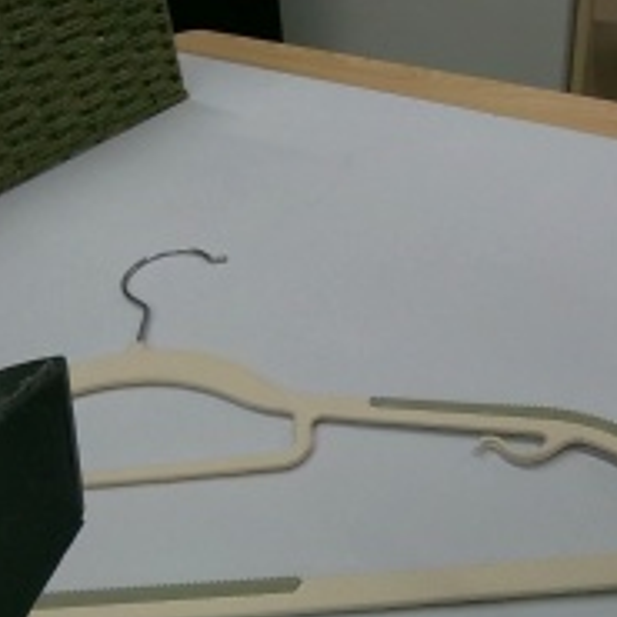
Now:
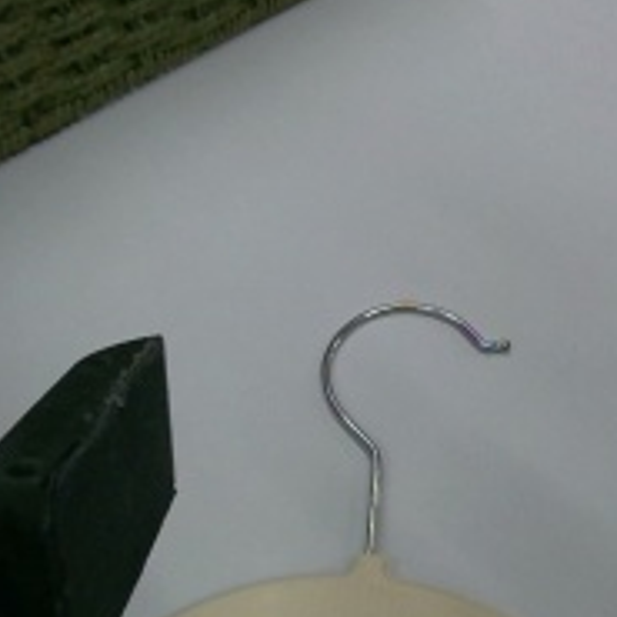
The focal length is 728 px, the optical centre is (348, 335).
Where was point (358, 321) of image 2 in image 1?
[145, 261]
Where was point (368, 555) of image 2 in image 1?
[137, 343]
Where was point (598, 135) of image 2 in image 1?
[295, 164]
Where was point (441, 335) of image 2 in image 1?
[191, 259]
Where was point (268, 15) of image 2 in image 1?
[106, 136]
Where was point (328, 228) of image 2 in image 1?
[133, 226]
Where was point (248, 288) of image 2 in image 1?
[84, 257]
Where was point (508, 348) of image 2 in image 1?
[226, 259]
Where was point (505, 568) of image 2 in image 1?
[209, 339]
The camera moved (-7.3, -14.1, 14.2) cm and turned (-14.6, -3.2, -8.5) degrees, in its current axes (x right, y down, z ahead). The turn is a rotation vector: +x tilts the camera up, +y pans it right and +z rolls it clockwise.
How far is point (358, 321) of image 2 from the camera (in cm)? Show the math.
In image 1: (145, 261)
Lens distortion: small
Corrected for the turn = (145, 261) rotated by (14.6, 3.2, 8.5) degrees = (204, 39)
Parallax in y = 39 − 321 = -282 px
Pixels from centre = 39 − 335 = -296 px
Depth = (focal length × move down − pixels from centre × move ahead) / parallax = (728 × (-14.1) − (-296) × 14.2) / (-282) = (-10264.8 − (-4203.2)) / (-282) = -6061.6 / (-282) = 21.5 cm
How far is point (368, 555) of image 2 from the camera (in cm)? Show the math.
In image 1: (137, 343)
Lens distortion: small
Corrected for the turn = (137, 343) rotated by (14.6, 3.2, 8.5) degrees = (189, 126)
Parallax in y = 126 − 555 = -429 px
Pixels from centre = 126 − 335 = -209 px
Depth = (focal length × move down − pixels from centre × move ahead) / parallax = (728 × (-14.1) − (-209) × 14.2) / (-429) = (-10264.8 − (-2967.8)) / (-429) = -7297 / (-429) = 17.0 cm
